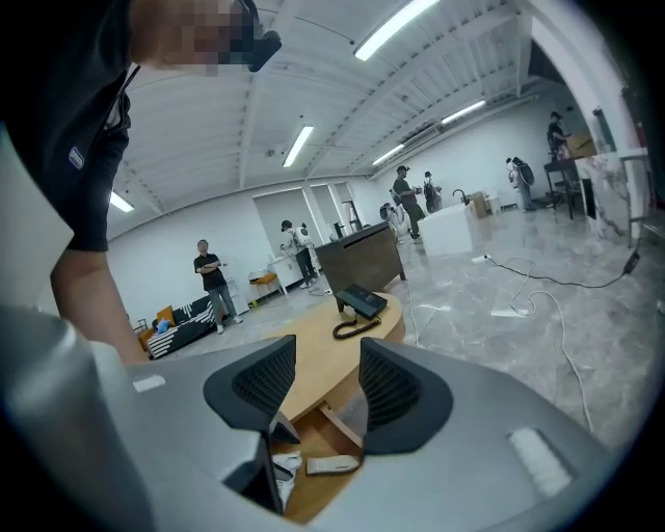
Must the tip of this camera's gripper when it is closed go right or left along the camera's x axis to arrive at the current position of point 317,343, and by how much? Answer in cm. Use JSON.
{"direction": "left", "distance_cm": 4.3}

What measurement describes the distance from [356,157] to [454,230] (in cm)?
385.3

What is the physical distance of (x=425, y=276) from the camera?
1677 mm

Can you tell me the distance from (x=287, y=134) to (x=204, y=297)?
12.090 feet

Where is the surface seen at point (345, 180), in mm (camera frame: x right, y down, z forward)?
(500, -2772, 5082)

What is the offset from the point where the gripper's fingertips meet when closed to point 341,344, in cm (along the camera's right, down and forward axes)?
(4.2, 23.0, 38.6)

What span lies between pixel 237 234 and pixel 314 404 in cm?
382.6

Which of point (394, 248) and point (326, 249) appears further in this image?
point (394, 248)

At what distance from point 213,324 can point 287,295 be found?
1578mm

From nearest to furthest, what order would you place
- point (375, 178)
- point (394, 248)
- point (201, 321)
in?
1. point (394, 248)
2. point (201, 321)
3. point (375, 178)

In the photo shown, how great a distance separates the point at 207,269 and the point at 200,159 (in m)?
1.88

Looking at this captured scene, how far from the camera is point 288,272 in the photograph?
11.212 ft

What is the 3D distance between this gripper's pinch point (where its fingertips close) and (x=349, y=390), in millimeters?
417

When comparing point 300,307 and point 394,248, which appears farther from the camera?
point 300,307

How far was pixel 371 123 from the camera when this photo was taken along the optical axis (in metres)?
2.75

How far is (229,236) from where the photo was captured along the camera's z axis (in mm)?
3225

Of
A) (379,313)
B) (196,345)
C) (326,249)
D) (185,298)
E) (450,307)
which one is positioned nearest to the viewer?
(379,313)

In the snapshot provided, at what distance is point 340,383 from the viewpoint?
34.6 cm

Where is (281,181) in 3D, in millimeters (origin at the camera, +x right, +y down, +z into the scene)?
(-1304, -2073, 3770)

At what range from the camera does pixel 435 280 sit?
4.938 feet

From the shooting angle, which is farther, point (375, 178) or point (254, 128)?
point (375, 178)

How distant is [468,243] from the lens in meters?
1.73

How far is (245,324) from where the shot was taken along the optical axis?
231.4 centimetres

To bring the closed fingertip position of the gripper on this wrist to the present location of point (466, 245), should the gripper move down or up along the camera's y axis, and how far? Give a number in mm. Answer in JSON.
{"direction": "up", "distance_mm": 255}

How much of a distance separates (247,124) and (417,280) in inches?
117.46

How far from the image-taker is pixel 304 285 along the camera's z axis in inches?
136.45

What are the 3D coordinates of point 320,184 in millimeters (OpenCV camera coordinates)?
(-332, -2426, 4727)
